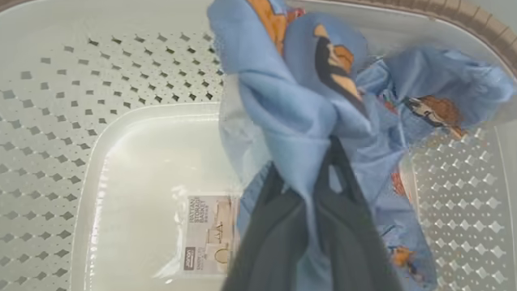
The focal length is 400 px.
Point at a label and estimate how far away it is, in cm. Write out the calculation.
Pixel: (209, 247)
Edge pixels: (209, 275), (213, 195)
Size in the image = √((213 - 209)² + (275 - 195)²) = 80 px
True size ≈ 5.2 cm
Distance = focal length · true size / size in the image = 400 · 5.2 / 80 = 26.0 cm
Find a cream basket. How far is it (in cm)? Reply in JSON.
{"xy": [58, 74], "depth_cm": 22.4}
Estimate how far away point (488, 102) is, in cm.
19.2
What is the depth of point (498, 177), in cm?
20.3
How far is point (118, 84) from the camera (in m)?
0.252
